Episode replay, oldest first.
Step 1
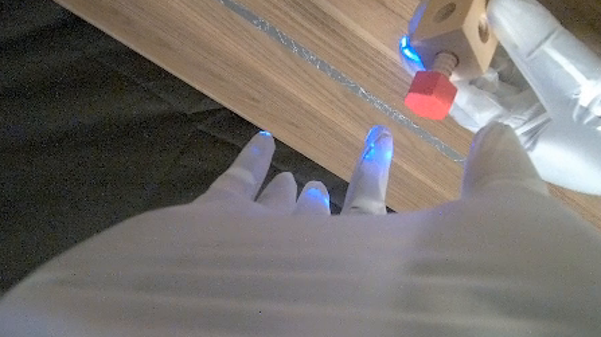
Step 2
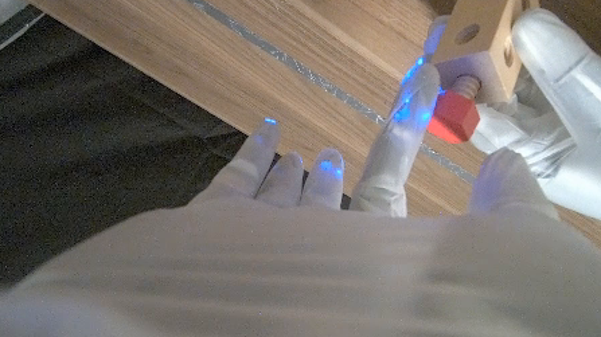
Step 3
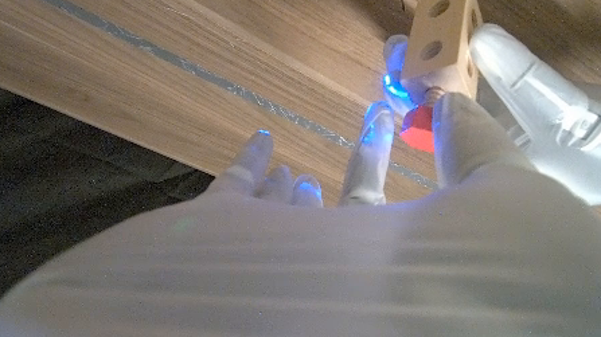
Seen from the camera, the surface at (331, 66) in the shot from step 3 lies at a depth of 318 millimeters.
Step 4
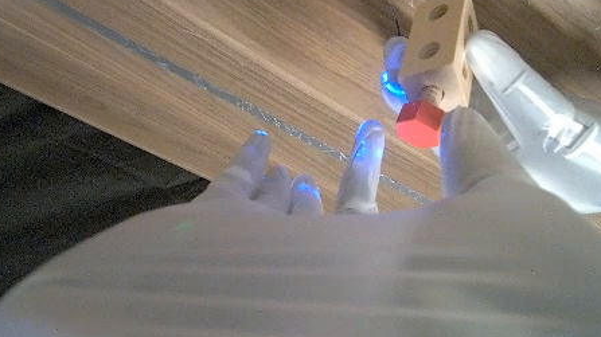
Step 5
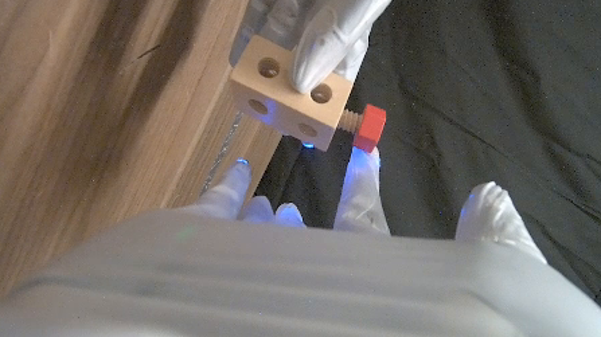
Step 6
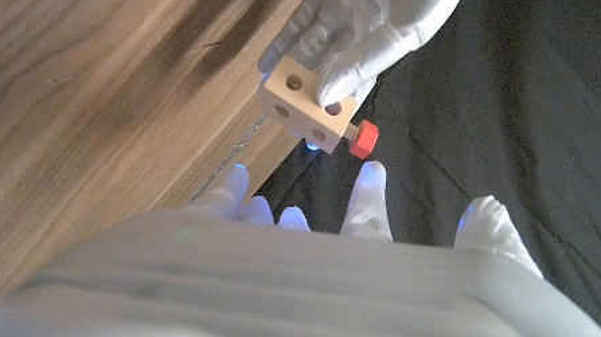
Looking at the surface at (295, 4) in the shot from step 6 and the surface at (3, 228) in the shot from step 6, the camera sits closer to the surface at (3, 228) in the shot from step 6.
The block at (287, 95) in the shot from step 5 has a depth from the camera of 166 millimeters.
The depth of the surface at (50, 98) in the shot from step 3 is 531 millimeters.
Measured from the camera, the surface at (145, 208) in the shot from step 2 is 556 millimeters away.
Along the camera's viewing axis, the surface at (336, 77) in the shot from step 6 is 205 millimeters out.
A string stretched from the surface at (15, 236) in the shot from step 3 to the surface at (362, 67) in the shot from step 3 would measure 549 millimeters.
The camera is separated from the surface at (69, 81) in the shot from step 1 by 572 millimeters.
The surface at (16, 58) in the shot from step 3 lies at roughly 467 millimeters from the camera.
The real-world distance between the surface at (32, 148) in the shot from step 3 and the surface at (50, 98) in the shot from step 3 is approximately 80 millimeters.
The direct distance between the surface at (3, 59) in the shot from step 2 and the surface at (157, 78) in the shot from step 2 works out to 241 millimeters.
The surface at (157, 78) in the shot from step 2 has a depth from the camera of 599 millimeters.
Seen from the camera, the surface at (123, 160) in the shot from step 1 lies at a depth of 562 millimeters.
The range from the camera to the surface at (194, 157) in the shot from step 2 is 596 millimeters.
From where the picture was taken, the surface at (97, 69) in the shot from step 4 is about 456 millimeters away.
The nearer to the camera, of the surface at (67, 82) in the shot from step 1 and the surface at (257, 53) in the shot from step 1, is the surface at (257, 53) in the shot from step 1.
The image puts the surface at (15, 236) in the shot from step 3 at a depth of 488 millimeters.
